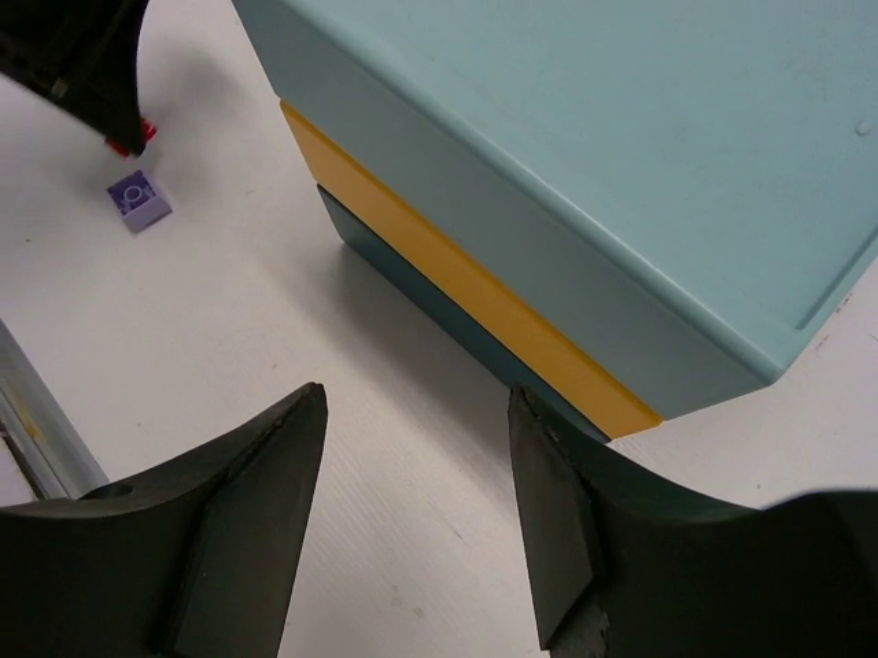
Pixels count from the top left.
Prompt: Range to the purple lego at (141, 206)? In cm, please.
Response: 40 centimeters

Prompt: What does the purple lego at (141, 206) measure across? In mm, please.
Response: 33 millimeters

